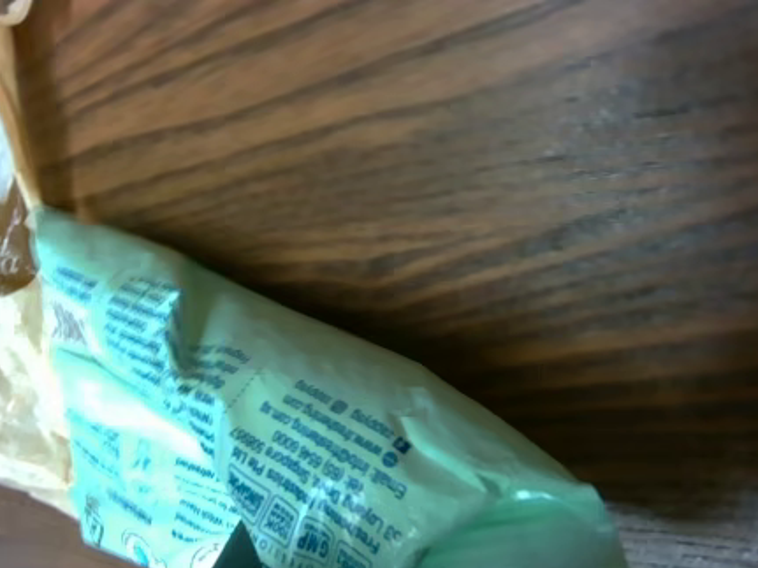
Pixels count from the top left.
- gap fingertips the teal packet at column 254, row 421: 1 inch
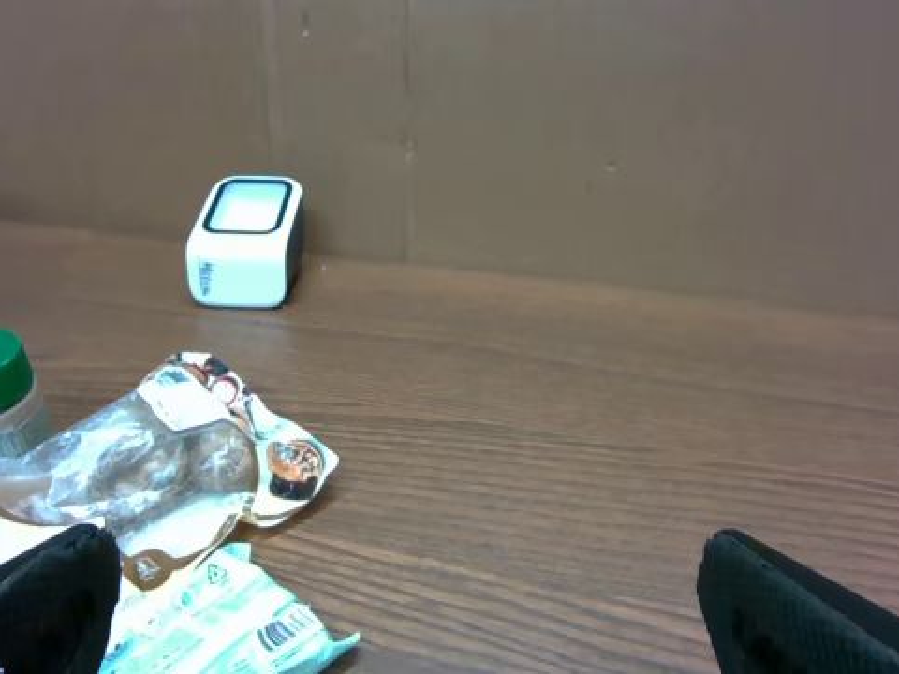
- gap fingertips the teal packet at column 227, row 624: 7 inches
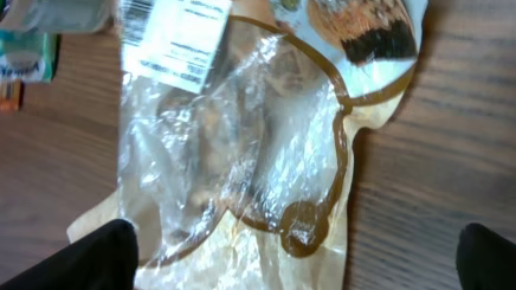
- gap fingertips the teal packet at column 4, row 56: 10 inches
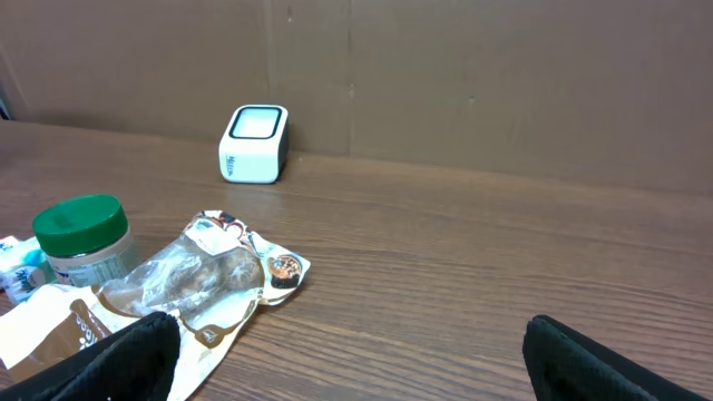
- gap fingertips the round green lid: 12 inches
